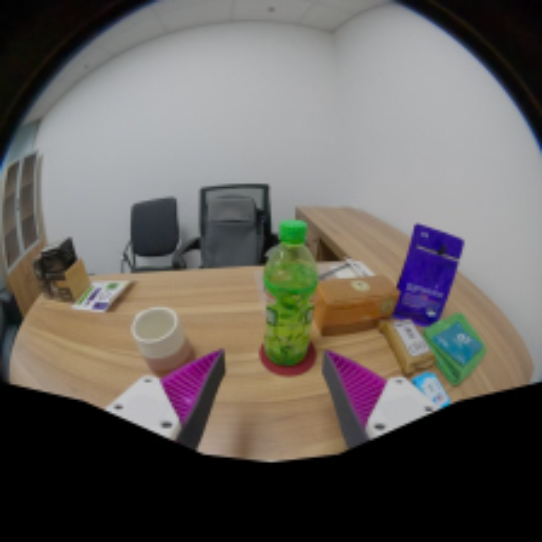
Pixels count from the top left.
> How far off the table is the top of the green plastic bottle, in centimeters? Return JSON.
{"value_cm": 20.0}
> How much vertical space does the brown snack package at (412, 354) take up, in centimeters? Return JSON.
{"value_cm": 3.6}
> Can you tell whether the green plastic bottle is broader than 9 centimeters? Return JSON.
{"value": false}
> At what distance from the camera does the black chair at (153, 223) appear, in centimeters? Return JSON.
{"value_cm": 122.0}
